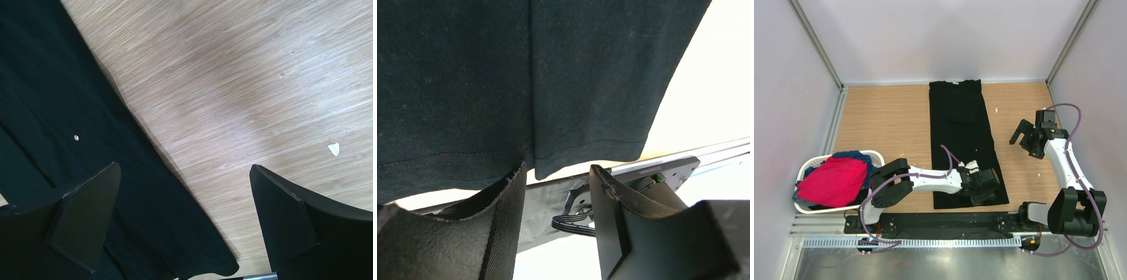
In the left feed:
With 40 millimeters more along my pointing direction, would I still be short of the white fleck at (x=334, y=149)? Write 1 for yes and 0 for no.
1

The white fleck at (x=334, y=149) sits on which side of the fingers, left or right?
Right, as far as I can tell.

